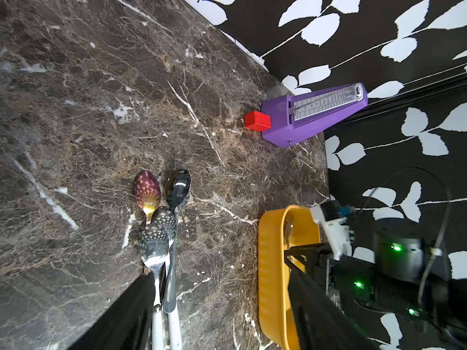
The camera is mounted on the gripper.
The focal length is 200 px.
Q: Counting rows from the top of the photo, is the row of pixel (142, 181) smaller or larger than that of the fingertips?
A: smaller
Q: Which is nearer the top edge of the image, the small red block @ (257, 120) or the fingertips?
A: the small red block @ (257, 120)
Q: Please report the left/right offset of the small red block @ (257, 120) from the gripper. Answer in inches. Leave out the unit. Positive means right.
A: 3.3
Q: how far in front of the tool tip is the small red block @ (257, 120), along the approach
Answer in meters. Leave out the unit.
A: 0.359
